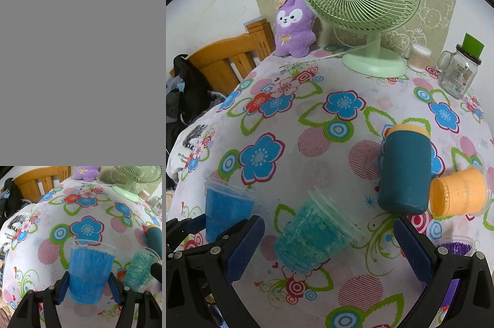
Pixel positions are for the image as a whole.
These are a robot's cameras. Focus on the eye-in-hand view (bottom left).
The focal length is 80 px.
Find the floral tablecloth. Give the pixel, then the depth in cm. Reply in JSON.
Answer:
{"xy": [50, 241], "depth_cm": 17.2}

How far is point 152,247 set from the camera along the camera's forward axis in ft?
0.478

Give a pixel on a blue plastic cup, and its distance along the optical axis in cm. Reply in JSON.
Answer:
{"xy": [90, 273], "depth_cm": 8.3}

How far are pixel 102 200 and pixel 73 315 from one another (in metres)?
0.351

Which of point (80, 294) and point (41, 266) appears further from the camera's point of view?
point (41, 266)

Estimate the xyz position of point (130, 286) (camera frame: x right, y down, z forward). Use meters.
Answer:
(0.089, 0.071, 0.104)

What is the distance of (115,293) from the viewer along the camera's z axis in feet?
0.224

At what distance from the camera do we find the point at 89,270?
84mm

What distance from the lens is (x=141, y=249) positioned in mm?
173

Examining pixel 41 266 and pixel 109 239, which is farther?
pixel 109 239

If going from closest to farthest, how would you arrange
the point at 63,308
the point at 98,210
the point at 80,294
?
the point at 80,294 < the point at 63,308 < the point at 98,210

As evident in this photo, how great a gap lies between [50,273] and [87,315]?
0.404ft

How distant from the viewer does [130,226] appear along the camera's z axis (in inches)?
7.89

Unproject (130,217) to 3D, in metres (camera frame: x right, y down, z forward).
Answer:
(0.170, -0.108, 0.215)

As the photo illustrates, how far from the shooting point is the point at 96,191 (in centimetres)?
26.2

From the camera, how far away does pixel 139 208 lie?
25.0 centimetres

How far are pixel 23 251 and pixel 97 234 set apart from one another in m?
0.198

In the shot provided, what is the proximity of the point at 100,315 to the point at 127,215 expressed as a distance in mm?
307

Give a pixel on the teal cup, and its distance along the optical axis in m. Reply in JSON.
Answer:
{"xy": [140, 272], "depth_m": 0.101}

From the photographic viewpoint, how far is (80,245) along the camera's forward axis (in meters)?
0.169
